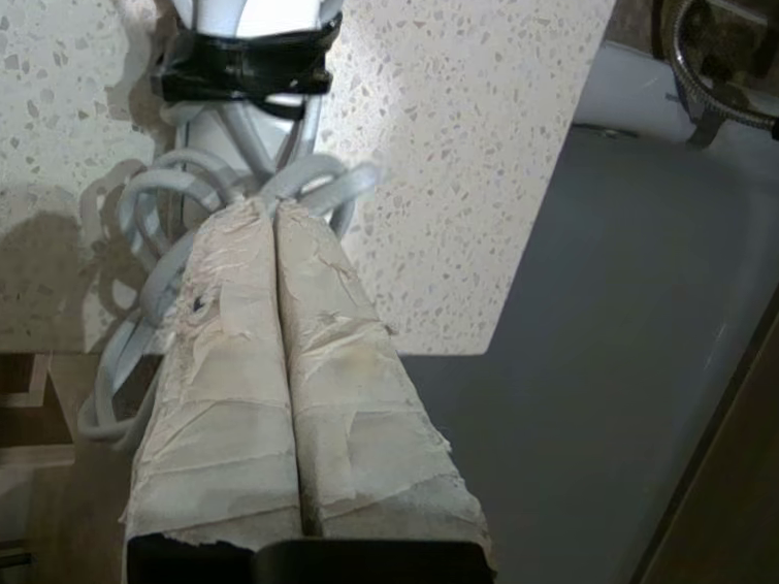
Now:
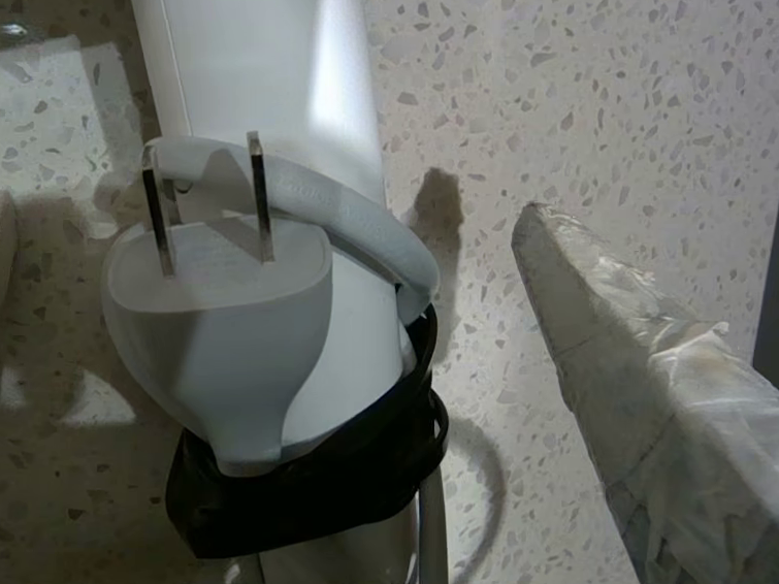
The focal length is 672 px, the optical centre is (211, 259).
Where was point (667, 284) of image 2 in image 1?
[499, 117]
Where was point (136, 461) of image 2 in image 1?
[130, 97]
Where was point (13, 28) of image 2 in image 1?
out of view
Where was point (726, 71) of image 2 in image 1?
out of view
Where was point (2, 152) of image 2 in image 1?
out of view
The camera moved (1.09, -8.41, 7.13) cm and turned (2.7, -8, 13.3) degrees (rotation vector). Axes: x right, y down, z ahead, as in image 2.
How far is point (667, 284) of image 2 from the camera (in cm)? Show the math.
Match in image 1: (499, 117)
Lens distortion: small
Without the rotation = (499, 117) rotated by (-2.7, 8, -13.3) degrees = (572, 64)
Shift in y = 64 - 284 = -220 px
Pixels from centre = 64 - 259 = -195 px
Depth = (focal length * move down - pixels from centre * move ahead) / shift = (672 * (-8.41) - (-195) * 7.13) / (-220) = (-5651.52 - (-1390.35)) / (-220) = -4261.17 / (-220) = 19.4 cm
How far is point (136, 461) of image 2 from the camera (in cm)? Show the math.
Match in image 1: (130, 97)
Lens distortion: small
Without the rotation = (130, 97) rotated by (-2.7, 8, -13.3) degrees = (193, 143)
Shift in y = 143 - 461 = -318 px
Pixels from centre = 143 - 259 = -116 px
Depth = (focal length * move down - pixels from centre * move ahead) / shift = (672 * (-8.41) - (-116) * 7.13) / (-318) = (-5651.52 - (-827.08)) / (-318) = -4824.44 / (-318) = 15.2 cm
